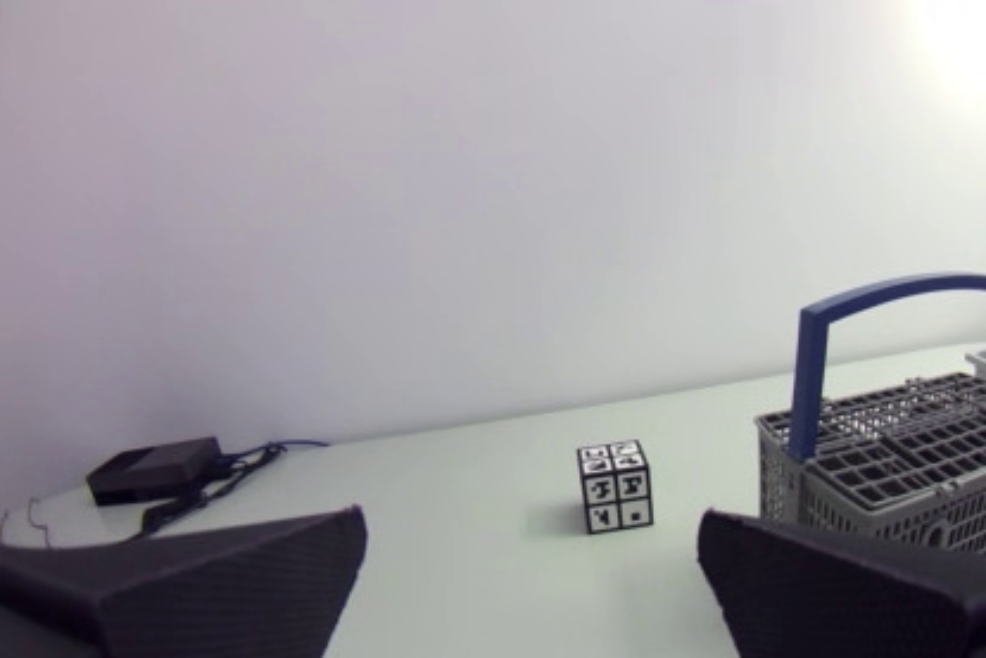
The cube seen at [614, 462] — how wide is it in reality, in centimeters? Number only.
5.8
